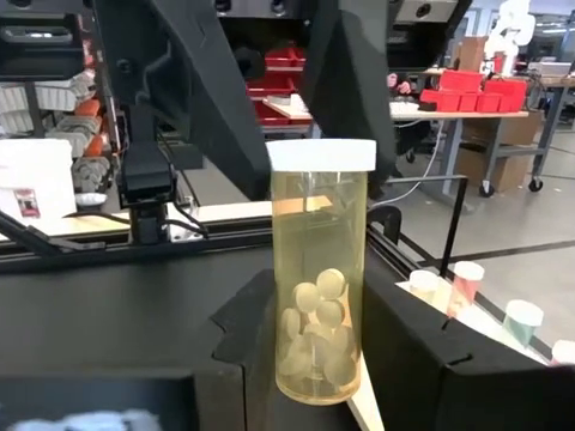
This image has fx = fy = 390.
Input: Does pixel (510, 66) fall at a range of less than 2 metres from the camera? Answer yes or no.
Output: No.
Input: How far is it from the yellow bottle at (322, 275) over to pixel (510, 66) (meters)? Roughly is fine.
Output: 3.6 metres.
Input: Tell me whether the yellow bottle at (322, 275) is closer to the camera than pixel (531, 199). Answer yes or no.
Output: Yes.
Input: Distance of pixel (519, 260) from the lens (meters)? Roughly is fine.
Output: 2.3 metres.
Input: For this image, determine the depth of pixel (422, 223). Measure in meters. Roughly is fine.
Output: 2.8 metres.
